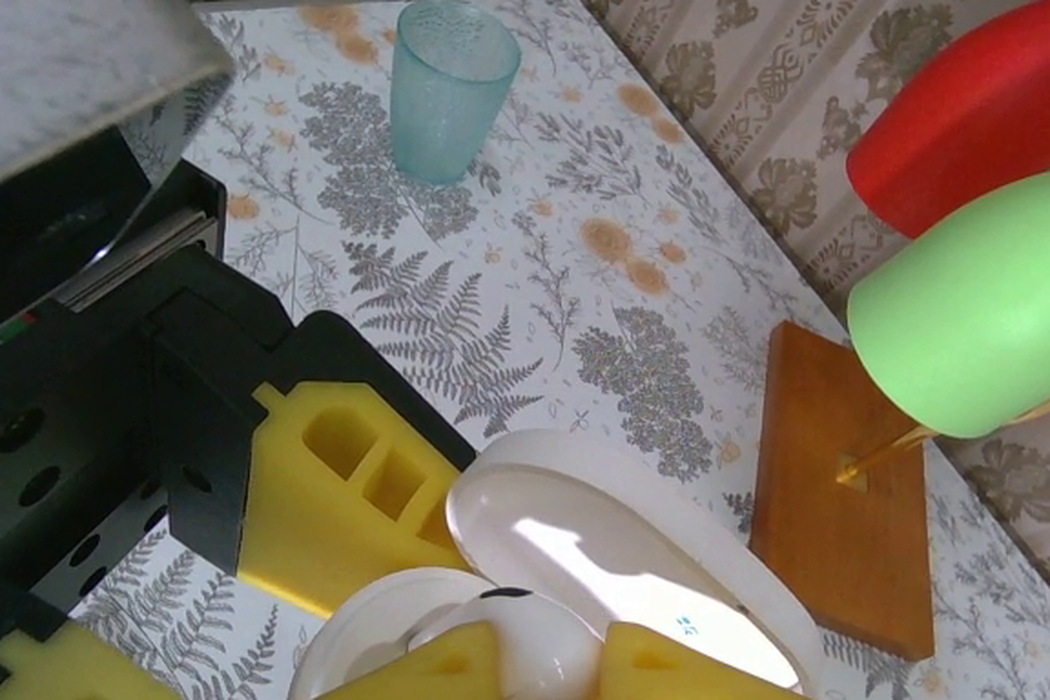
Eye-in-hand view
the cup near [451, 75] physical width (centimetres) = 7
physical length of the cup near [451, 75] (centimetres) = 11
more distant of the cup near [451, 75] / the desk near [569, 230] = desk
